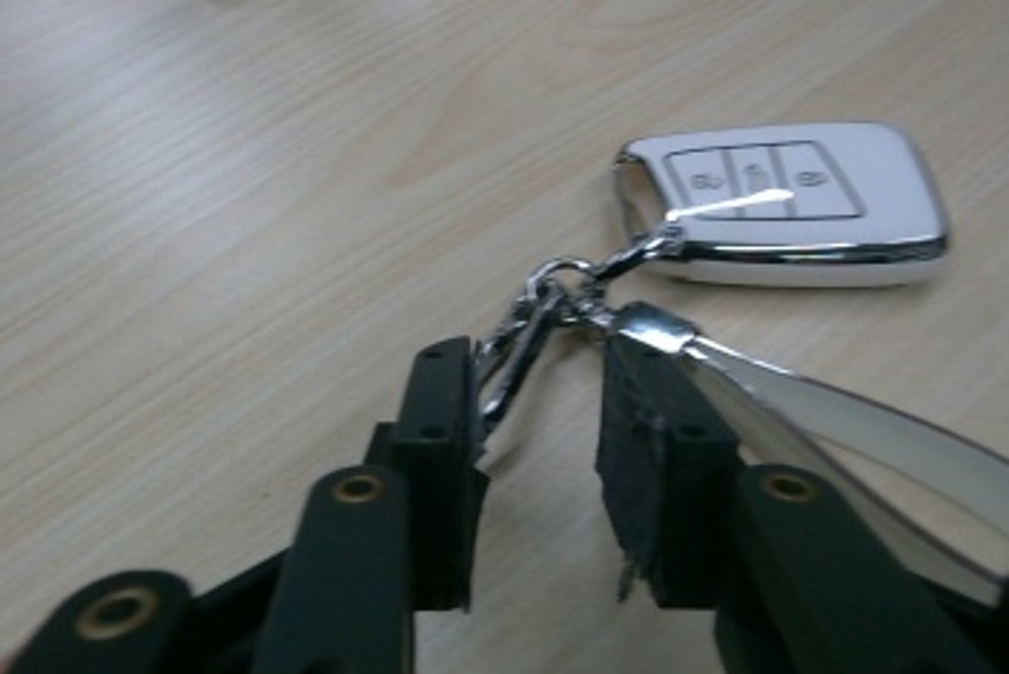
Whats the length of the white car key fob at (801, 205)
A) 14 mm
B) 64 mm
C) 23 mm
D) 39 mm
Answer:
B
